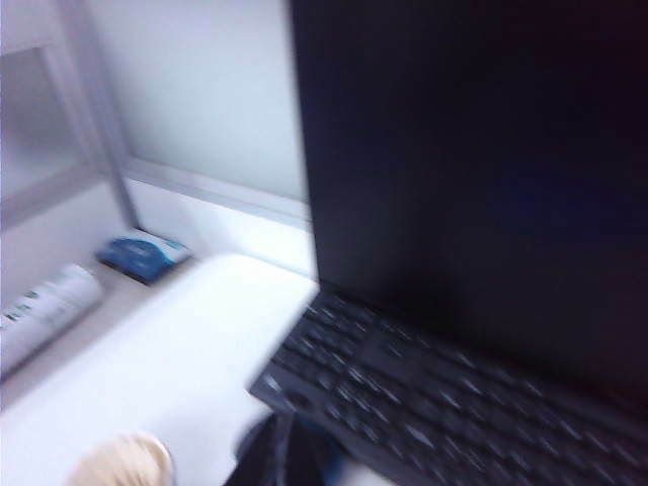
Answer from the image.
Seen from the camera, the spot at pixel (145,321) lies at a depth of 56.6 cm.
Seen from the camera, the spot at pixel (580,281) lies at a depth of 29.9 cm.
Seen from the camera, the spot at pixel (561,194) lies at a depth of 27.7 cm.
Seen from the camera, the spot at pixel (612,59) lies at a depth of 22.5 cm.
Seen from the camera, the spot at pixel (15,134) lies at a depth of 62.2 cm.
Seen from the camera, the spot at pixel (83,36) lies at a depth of 61.1 cm.
